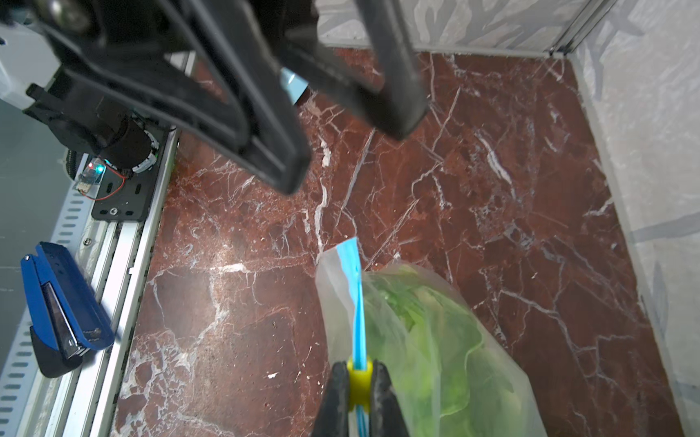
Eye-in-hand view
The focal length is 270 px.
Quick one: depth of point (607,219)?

0.426 m

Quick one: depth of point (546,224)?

0.419 m

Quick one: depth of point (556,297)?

0.386 m

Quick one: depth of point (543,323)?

0.375 m

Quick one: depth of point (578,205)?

0.431 m

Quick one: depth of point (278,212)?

0.412 m

